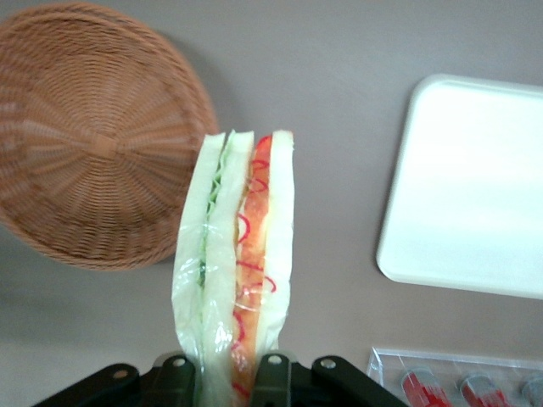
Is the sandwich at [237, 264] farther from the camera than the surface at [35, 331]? Nope
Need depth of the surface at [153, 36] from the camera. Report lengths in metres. About 0.337 m
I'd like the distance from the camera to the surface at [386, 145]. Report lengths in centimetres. About 41.2 cm
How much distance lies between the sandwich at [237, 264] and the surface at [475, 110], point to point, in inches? About 15.9 in
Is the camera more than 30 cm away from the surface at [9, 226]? Yep
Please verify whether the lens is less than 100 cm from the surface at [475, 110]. Yep
